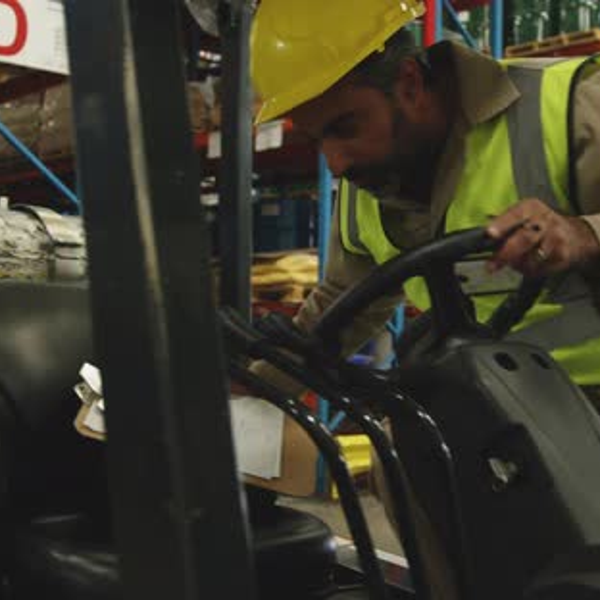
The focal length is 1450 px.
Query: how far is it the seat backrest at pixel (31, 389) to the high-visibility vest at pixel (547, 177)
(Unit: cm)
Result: 90.2 centimetres
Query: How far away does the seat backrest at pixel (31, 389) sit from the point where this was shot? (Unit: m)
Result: 2.383 metres
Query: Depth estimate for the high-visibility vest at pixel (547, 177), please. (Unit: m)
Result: 2.204 metres
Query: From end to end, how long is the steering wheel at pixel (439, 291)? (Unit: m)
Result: 0.296 metres
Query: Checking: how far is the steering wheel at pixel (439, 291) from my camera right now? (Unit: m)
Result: 1.949 metres
